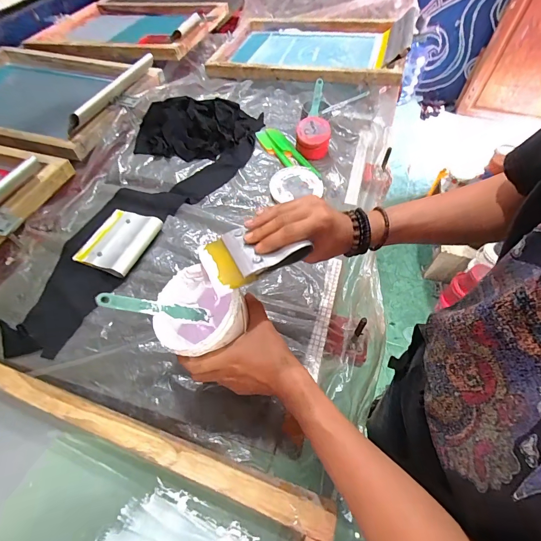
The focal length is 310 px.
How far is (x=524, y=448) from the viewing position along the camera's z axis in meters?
0.197

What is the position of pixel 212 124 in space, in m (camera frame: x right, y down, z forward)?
(-0.167, -0.419, 0.900)

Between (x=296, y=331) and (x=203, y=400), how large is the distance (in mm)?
198

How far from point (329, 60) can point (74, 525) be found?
145.1 centimetres

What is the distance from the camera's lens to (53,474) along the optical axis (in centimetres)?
40.3

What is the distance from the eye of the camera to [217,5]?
1.349m

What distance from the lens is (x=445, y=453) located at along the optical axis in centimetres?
29.7

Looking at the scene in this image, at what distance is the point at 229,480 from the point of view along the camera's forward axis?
0.365m

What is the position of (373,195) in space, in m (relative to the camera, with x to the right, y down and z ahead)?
(0.284, -0.206, 0.861)

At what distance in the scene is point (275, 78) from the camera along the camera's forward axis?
1.084m

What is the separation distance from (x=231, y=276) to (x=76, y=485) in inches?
13.11

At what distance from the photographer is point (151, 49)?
1108 millimetres

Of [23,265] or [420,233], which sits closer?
[420,233]

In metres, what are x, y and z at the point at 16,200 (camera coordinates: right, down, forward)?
(-0.578, -0.160, 0.715)

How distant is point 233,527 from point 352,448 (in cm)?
18.2

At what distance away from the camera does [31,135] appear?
0.868 m

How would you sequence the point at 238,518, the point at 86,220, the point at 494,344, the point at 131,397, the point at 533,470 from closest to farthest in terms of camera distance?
the point at 533,470, the point at 494,344, the point at 238,518, the point at 131,397, the point at 86,220

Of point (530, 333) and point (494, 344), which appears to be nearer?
point (530, 333)

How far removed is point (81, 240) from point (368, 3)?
1845 millimetres

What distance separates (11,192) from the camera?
0.696m

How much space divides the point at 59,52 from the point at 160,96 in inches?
23.84

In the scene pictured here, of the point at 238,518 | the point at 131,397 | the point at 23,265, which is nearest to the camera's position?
the point at 238,518

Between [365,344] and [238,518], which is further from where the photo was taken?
[365,344]
